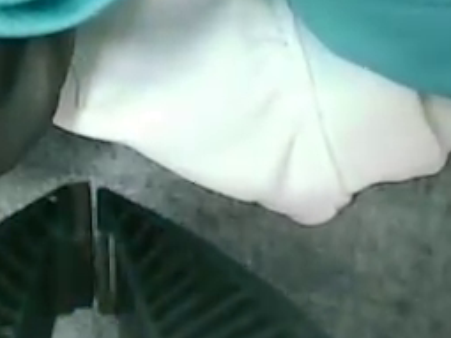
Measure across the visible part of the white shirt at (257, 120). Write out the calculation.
Physical size ≈ 3.5 cm
Edge pixels: (226, 194), (298, 23)
Size in pixels = √((298 - 226)² + (194 - 23)²) = 186 px
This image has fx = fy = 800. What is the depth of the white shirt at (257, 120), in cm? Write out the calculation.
Distance = focal length · physical size / size in pixels = 800 · 3.5 / 186 = 15.1 cm
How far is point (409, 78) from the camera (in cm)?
14.4
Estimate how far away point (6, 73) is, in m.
0.132
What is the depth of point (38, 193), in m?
0.159
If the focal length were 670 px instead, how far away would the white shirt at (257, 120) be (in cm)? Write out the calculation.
Distance = focal length · physical size / size in pixels = 670 · 3.5 / 186 = 12.6 cm
